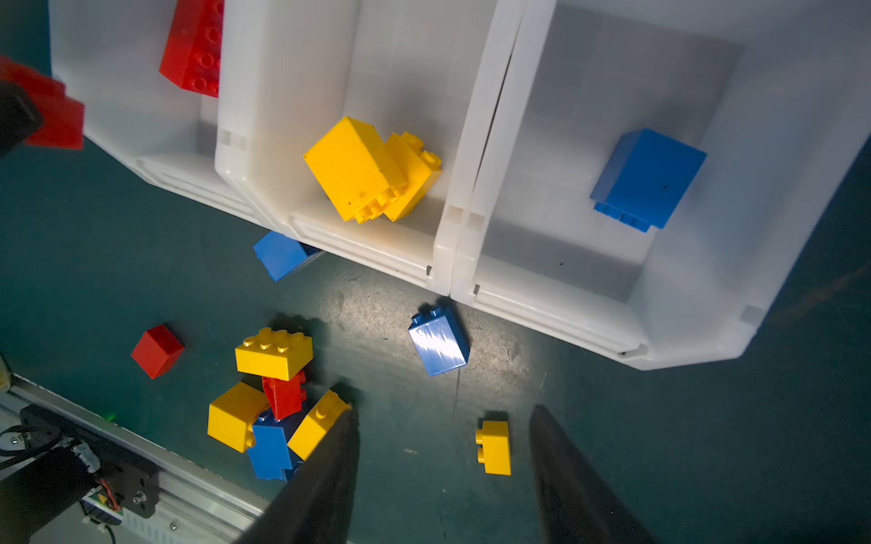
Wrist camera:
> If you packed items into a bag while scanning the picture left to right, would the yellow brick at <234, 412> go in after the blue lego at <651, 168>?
no
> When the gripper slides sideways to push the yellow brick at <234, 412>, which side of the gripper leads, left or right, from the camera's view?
left
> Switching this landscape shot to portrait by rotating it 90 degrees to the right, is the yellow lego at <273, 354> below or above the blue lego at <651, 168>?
above
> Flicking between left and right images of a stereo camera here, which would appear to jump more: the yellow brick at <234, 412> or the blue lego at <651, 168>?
the blue lego
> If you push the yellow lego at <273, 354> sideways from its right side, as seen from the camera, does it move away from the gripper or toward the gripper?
away from the gripper
